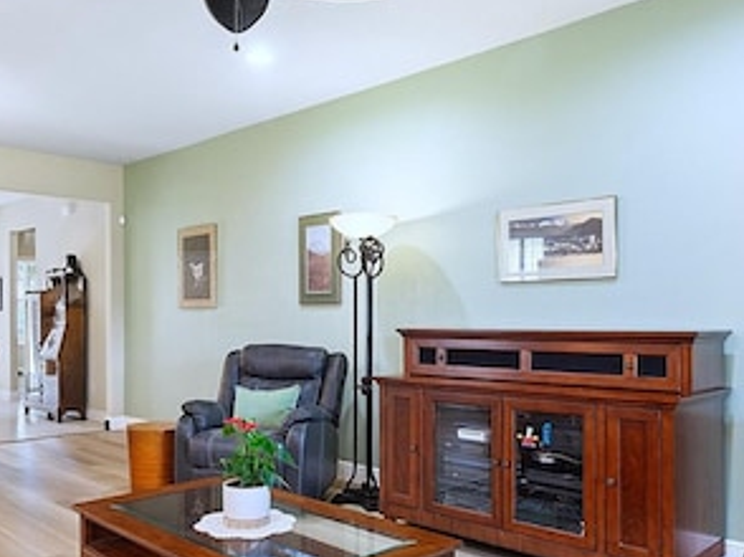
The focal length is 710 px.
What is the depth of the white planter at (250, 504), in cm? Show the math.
Edges: (222, 504), (271, 504)
True size ≈ 16.0 cm
Apparent size = 271 − 222 = 49 px
Depth = focal length × true size / apparent size = 710 × 16.0 / 49 = 231.8 cm
